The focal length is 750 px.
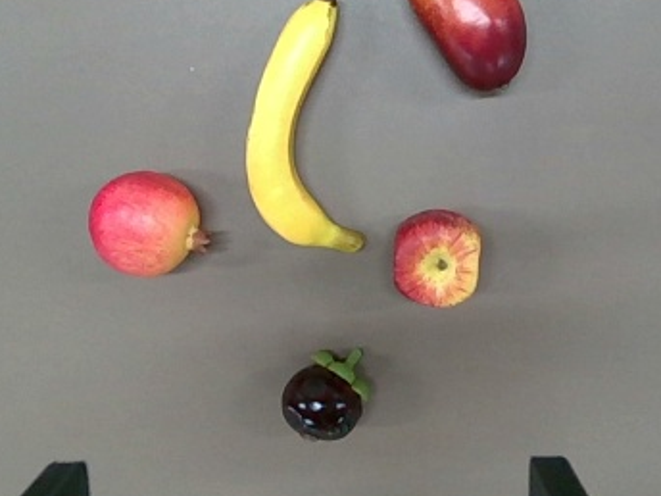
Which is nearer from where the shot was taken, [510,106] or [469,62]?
[469,62]

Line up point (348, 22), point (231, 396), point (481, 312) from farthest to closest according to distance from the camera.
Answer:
point (231, 396), point (481, 312), point (348, 22)

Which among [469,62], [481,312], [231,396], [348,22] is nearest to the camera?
[469,62]

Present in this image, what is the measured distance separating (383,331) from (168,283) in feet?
0.575

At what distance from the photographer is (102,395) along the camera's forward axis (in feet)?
2.072

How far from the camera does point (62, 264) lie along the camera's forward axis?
0.606 m

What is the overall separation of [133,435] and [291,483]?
13.7 centimetres

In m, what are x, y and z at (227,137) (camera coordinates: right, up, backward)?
(-0.078, 0.085, -0.568)

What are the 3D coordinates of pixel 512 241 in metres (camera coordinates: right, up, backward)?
(0.139, 0.005, -0.567)

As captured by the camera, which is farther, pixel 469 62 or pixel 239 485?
pixel 239 485

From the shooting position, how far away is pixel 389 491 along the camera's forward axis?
0.630m

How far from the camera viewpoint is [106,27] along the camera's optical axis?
1.821ft

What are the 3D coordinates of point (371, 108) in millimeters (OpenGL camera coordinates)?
(31, 105, -553)

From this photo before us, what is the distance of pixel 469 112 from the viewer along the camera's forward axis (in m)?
0.547

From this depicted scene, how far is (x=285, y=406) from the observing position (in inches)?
22.33

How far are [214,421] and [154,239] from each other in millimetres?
183

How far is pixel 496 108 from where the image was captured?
54.4 centimetres

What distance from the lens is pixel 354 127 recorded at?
0.558 meters

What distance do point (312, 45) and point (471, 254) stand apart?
18.3 cm

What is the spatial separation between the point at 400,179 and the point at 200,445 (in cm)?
27.8

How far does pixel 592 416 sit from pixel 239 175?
1.113ft

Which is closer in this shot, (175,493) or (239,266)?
(239,266)

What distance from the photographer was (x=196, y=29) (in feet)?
1.804
